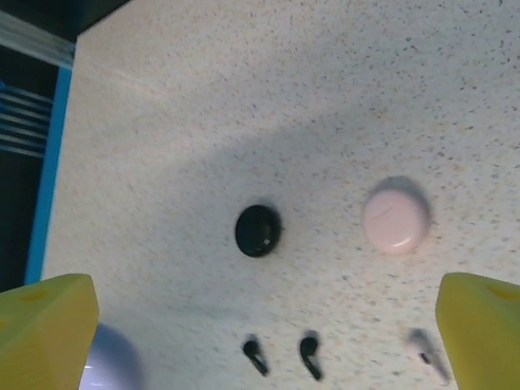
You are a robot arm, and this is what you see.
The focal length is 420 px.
Swinging the camera right or left would put the pale pink earbud seen at (427, 355) farther from the centre of view. Which is it? Format: JSON
=> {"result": "left"}
Mirror this picture across its vertical midline: is the closed pink case seen at (396, 218) now right or left of centre? Format: JSON
=> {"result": "left"}
